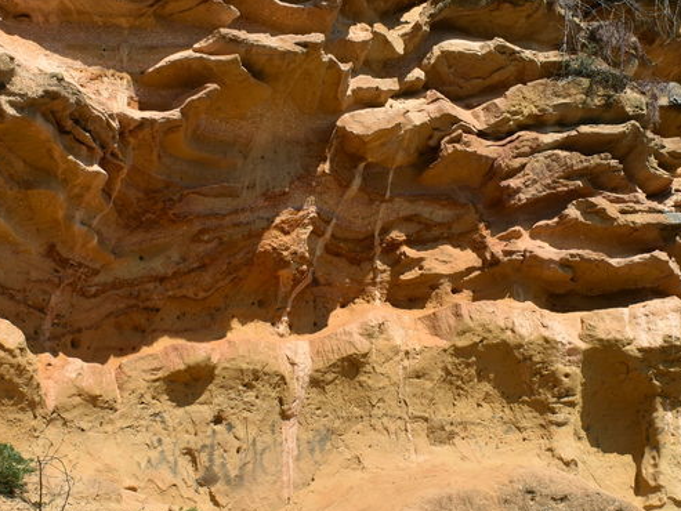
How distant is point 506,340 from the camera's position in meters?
8.02

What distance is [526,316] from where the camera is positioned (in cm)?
814

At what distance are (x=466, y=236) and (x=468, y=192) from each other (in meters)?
0.35

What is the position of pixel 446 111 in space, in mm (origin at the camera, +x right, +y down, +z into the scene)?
(759, -1026, 8540)

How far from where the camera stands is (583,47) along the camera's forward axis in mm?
9276

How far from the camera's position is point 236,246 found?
7947mm

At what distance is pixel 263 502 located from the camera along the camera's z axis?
24.4 ft

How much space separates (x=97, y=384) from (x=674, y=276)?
4.23 meters

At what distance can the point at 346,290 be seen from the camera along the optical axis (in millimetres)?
8372

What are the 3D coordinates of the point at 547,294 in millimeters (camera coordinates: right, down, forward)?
(1491, 286, 8562)

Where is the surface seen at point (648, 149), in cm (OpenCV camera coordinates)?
(231, -79, 895)

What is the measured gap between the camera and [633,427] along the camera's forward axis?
8.41 metres

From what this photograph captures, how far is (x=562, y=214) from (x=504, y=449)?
1749mm

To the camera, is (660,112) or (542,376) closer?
(542,376)

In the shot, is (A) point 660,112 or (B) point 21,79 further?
(A) point 660,112

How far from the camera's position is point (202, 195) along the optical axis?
7913 mm

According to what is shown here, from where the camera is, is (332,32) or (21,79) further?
(332,32)

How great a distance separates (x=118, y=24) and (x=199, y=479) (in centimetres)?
295

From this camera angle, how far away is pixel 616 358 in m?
8.23

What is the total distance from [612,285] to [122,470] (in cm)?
379

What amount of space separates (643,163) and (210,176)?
3.29m
